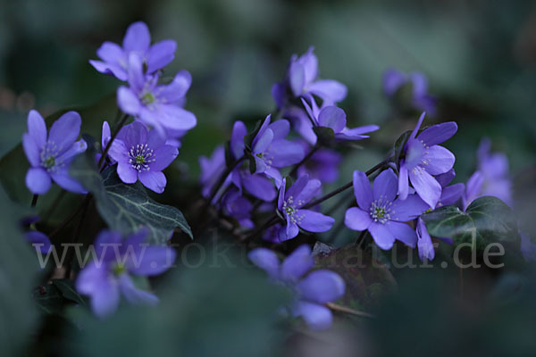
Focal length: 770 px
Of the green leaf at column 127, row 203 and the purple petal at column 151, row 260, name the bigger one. green leaf
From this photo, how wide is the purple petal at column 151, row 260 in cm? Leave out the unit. 1
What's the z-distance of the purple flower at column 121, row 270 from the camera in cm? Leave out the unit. 23
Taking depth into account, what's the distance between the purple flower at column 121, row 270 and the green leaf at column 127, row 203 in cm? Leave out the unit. 3
